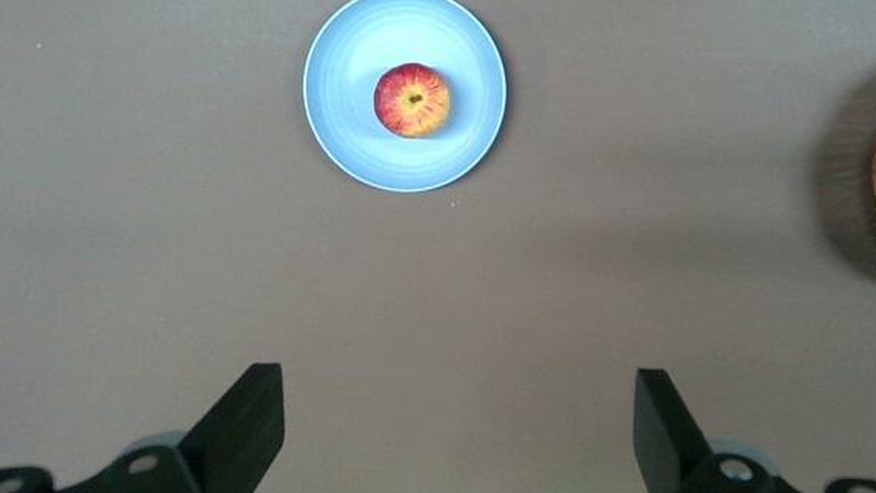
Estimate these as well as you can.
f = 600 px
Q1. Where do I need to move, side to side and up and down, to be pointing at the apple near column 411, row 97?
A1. left by 6.9 cm and up by 10.1 cm

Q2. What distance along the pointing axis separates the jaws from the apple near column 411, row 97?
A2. 39.1 cm

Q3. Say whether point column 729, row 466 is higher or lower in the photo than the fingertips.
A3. lower

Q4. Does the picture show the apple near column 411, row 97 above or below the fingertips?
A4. above

